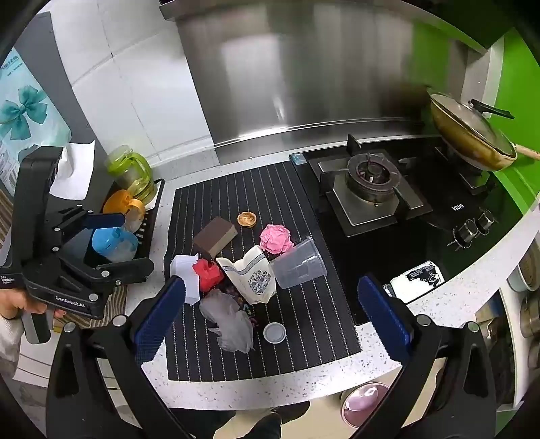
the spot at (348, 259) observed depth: 319 millimetres.
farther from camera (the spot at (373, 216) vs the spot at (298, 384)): The spot at (373, 216).
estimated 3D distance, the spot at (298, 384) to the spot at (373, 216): 308 millimetres.
